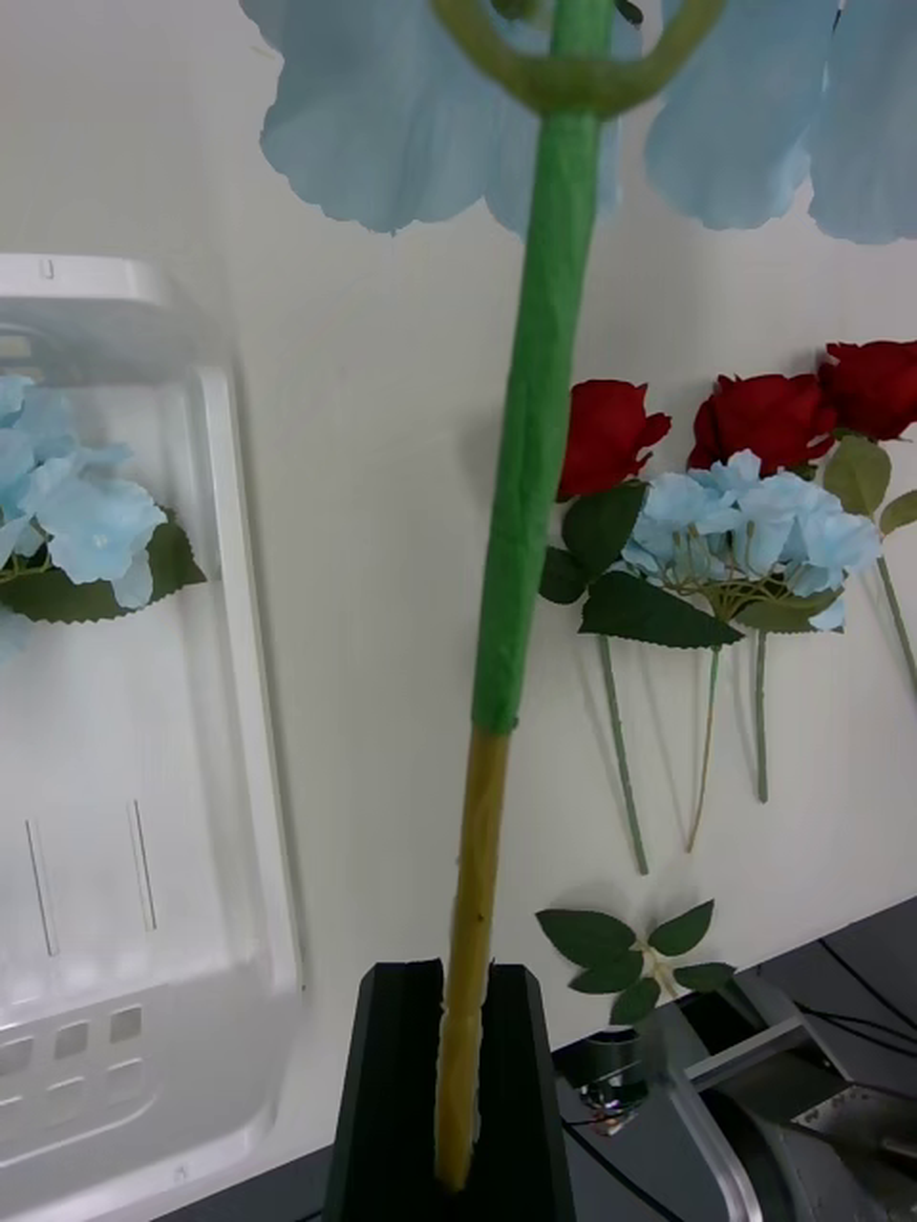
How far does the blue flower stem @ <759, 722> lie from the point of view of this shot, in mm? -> roughly 558 mm
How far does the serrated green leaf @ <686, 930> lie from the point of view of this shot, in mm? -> roughly 520 mm
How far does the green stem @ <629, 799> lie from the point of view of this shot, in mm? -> roughly 521 mm
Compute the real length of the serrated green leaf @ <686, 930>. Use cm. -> roughly 4.6 cm
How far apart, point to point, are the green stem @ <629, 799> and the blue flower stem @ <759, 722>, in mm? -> roughly 122 mm
